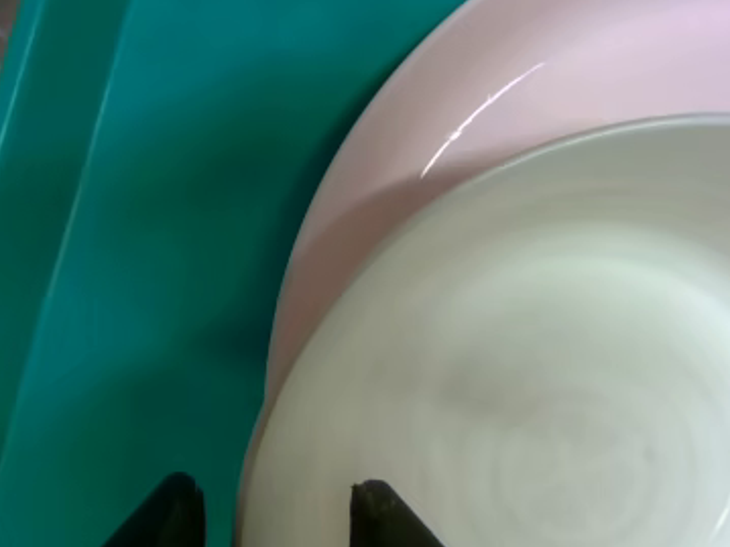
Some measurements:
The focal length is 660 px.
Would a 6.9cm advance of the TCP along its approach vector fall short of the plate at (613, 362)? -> No.
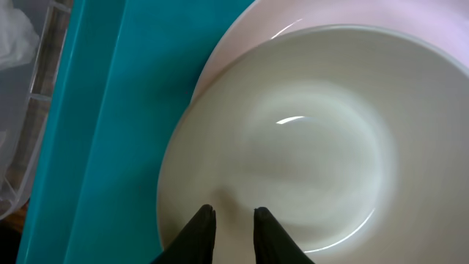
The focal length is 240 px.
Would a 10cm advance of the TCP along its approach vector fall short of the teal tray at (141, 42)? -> No.
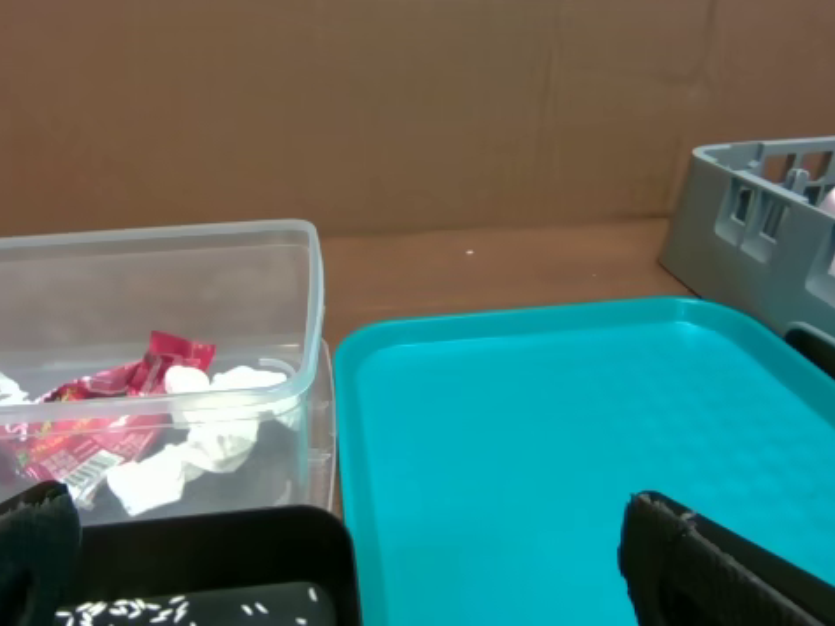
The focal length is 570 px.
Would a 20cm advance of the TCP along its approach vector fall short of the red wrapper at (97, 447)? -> No.
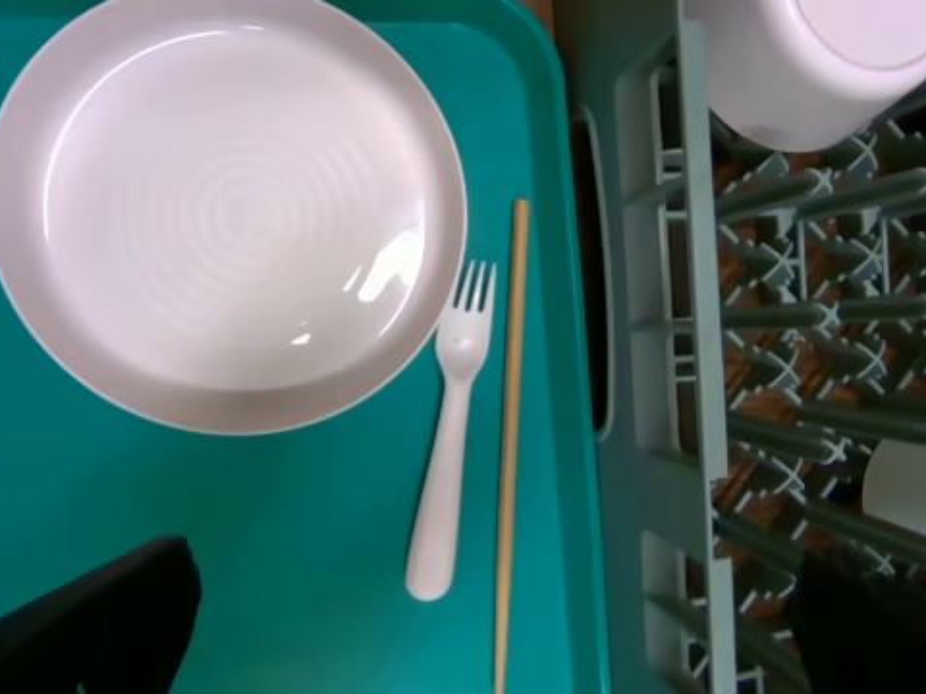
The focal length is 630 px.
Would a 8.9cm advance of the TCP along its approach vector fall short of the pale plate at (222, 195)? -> Yes.
